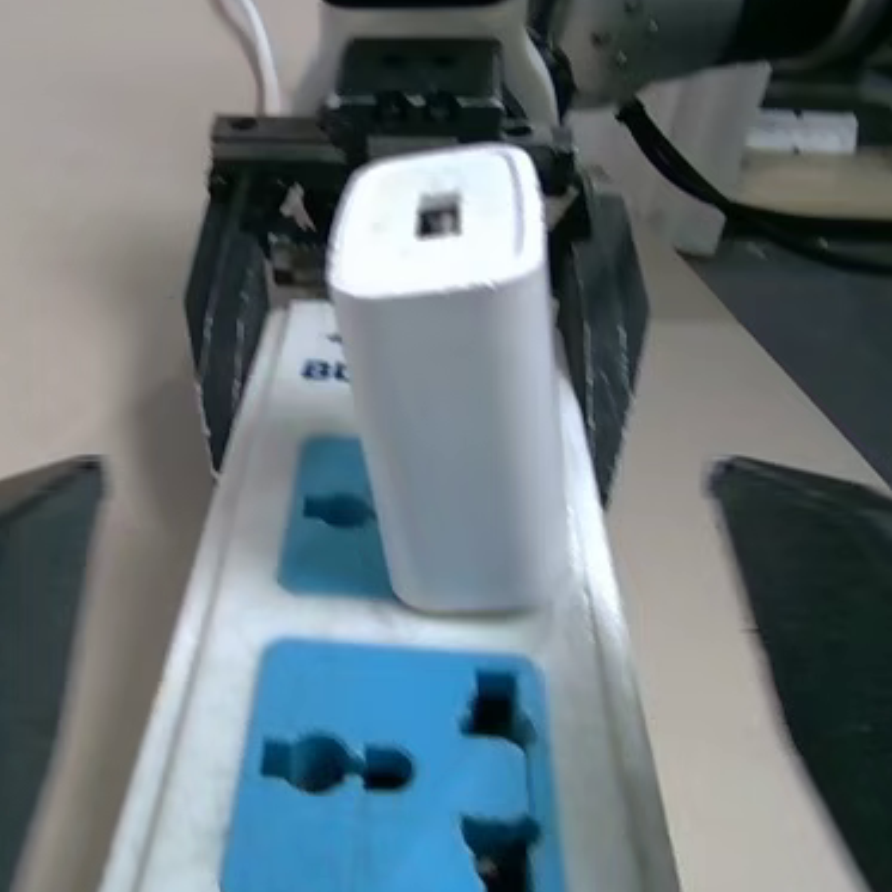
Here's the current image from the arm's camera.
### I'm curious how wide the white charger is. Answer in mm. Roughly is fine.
The white charger: about 23 mm.

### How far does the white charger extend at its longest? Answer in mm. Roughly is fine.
About 59 mm, I think.

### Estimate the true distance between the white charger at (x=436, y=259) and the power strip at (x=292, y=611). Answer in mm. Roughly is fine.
Roughly 45 mm in a straight line.

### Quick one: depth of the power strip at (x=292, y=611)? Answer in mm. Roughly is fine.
I'd estimate 115 mm.

